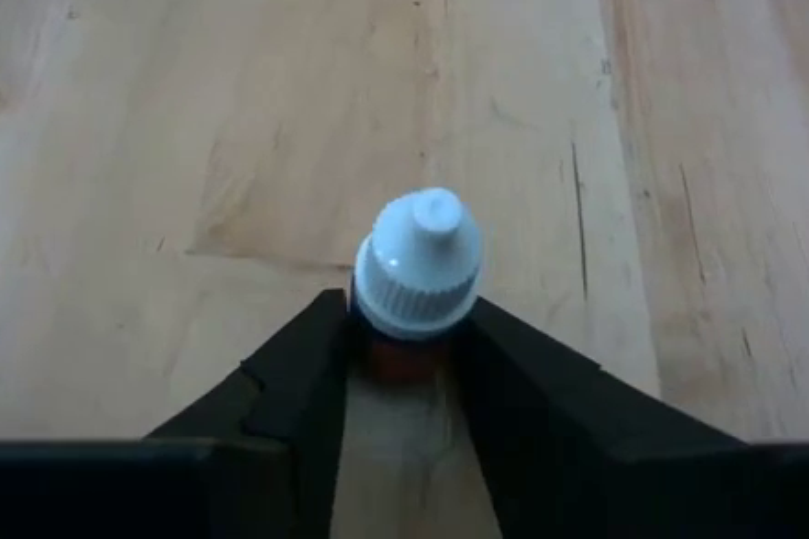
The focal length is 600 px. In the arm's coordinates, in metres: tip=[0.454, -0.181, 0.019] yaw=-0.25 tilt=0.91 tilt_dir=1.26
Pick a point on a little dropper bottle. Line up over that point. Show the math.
Little dropper bottle: at (417, 268)
Going straight down, the gripper lands at: (402, 318)
Gap right in the picture ≈ -0.003 m
Gap up in the picture ≈ -0.006 m (measured parallel to the ground, though from here the point appears above the landing spot)
Picture right, in the arm's axes = (cos(yaw), sin(yaw)) = (cos(-0.25), sin(-0.25)) = (0.969, -0.247)
Picture up, in the arm's axes = (-sin(yaw), cos(yaw)) = (0.247, 0.969)
Move = gap right × picture right + gap up × picture up = -0.003 × (0.969, -0.247) + (-0.006) × (0.247, 0.969) = (-0.004, -0.005) m
Goal = tip + move = (0.454, -0.181) + (-0.004, -0.005) = (0.450, -0.186) m
Length of the move = √((-0.004)² + (-0.005)²) = 0.006 m
Lined up before moving (within 0.02 m)? 0.006 < 0.02, so yes
